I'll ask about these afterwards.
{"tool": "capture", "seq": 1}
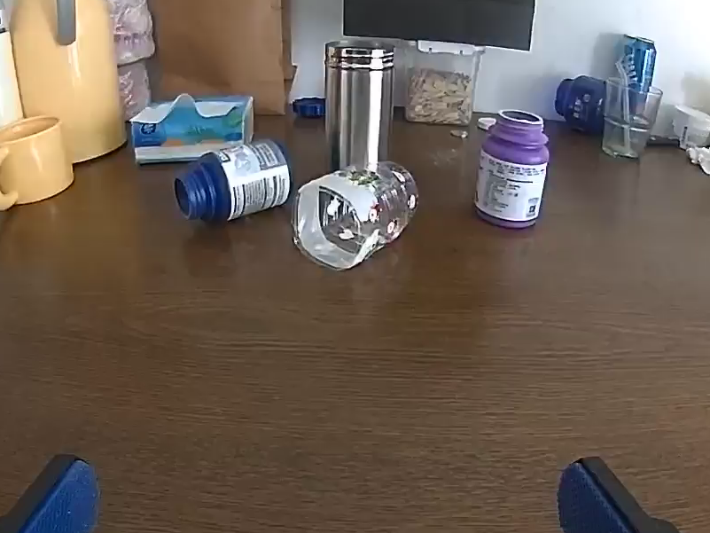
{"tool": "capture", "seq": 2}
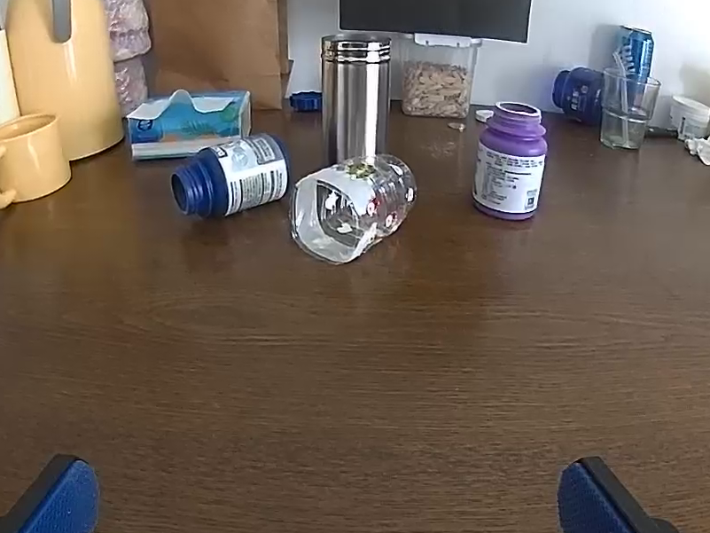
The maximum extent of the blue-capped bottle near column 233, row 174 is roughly 10.7 cm.
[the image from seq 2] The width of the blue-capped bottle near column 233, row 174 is 6.3 cm.
